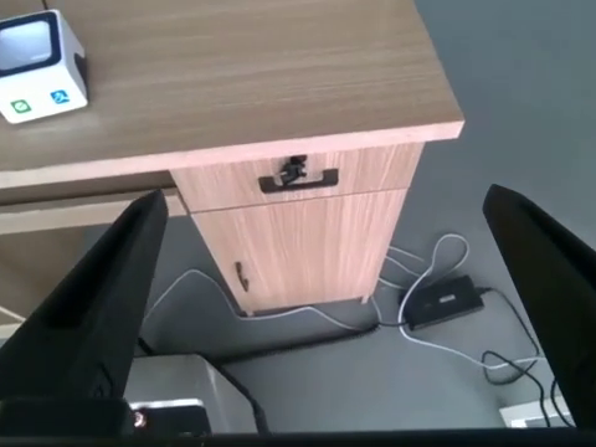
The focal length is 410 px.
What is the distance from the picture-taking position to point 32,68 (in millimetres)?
451

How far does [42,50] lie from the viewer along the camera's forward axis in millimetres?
464

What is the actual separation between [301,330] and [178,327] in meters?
0.32

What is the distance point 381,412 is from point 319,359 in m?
0.19

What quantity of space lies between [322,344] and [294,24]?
30.07 inches

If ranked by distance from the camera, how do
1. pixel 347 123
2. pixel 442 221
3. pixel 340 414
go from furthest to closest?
pixel 442 221, pixel 340 414, pixel 347 123

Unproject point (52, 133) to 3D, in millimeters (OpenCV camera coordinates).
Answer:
(-294, -108, 476)

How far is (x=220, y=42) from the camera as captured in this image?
56.0 centimetres

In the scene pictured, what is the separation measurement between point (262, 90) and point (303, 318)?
0.69 metres

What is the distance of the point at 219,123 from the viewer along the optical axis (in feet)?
1.59

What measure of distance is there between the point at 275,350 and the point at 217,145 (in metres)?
0.70

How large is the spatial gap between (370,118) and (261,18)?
0.812 feet

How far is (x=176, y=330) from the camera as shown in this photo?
103.7 cm

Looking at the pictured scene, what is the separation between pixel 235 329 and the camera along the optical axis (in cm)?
104.3

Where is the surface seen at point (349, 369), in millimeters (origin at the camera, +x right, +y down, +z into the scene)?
(129, 368, 1023)

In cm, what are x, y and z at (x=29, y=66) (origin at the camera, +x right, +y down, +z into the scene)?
(-30.7, -17.9, 45.2)

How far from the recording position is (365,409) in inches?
38.80

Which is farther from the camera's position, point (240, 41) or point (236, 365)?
point (236, 365)

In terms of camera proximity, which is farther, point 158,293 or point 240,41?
point 158,293

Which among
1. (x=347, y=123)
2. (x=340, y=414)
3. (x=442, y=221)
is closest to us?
(x=347, y=123)

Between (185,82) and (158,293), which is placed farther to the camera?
(158,293)

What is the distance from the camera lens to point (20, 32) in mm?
474

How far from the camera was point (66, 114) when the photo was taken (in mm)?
491
